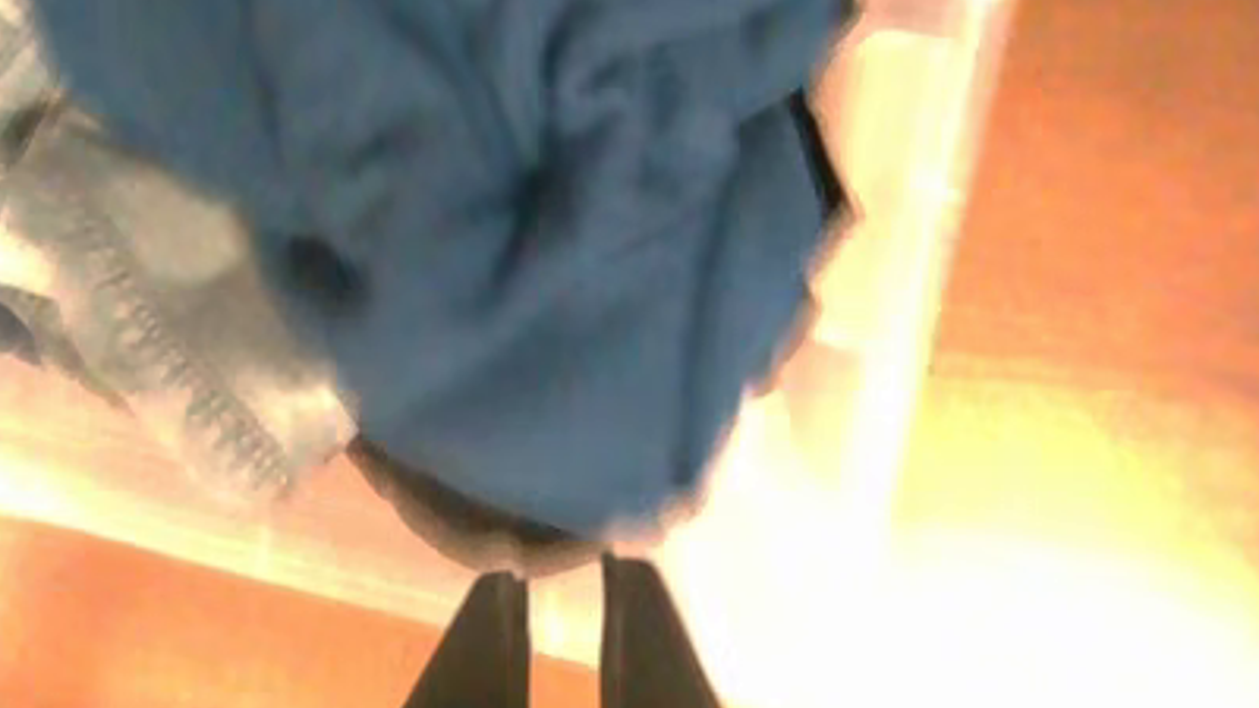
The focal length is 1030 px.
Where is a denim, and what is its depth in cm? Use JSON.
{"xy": [70, 224], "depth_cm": 29.2}
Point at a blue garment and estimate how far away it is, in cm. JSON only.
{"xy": [511, 95], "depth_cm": 26.0}
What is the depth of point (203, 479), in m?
0.278
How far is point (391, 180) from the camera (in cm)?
25.4
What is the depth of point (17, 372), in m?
0.347
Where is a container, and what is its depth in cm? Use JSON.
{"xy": [964, 61], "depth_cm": 25.7}
